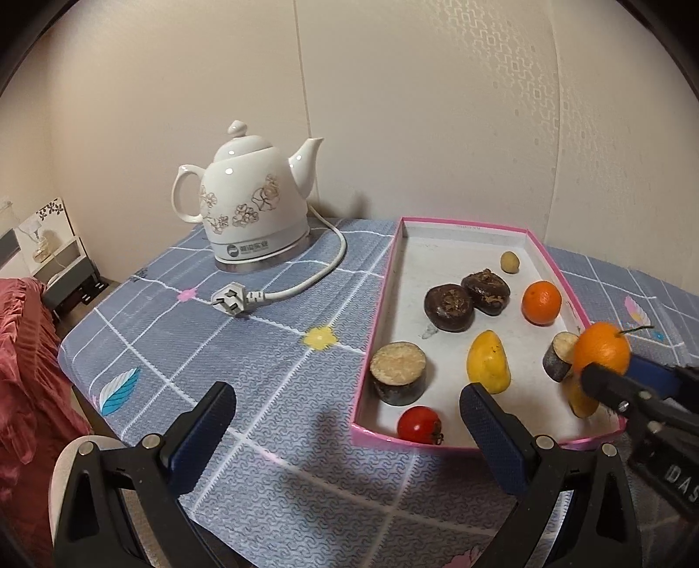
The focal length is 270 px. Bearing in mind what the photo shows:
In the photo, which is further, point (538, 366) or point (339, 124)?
point (339, 124)

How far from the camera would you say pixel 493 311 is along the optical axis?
206 mm

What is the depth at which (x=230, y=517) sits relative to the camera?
3.70 inches

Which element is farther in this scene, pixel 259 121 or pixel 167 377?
pixel 259 121

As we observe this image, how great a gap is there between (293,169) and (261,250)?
111 millimetres

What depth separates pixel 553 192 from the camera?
302 millimetres

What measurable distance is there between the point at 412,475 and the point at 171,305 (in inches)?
11.86

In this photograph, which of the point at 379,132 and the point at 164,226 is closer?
the point at 379,132

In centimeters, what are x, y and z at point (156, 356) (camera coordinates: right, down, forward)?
(-17.9, 6.3, 19.6)

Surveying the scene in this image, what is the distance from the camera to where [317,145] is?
0.32 m

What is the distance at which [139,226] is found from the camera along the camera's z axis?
26.65 inches

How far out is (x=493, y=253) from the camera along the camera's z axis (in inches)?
12.27

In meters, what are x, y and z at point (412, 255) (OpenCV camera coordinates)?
(0.075, -0.035, 0.318)

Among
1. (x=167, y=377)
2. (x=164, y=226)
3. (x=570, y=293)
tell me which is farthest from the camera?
(x=164, y=226)

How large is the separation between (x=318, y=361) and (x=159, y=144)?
68.9cm

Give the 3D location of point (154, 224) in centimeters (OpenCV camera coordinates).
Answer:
(-58.4, -19.2, 64.2)

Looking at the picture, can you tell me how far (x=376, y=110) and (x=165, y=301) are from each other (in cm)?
39.5

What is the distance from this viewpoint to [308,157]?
31.8 cm

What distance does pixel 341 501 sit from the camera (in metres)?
0.10

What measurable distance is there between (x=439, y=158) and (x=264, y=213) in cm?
25.9

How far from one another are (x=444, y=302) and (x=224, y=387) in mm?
168

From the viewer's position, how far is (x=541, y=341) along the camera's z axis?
0.572ft

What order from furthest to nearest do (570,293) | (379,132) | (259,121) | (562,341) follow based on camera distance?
1. (259,121)
2. (379,132)
3. (570,293)
4. (562,341)
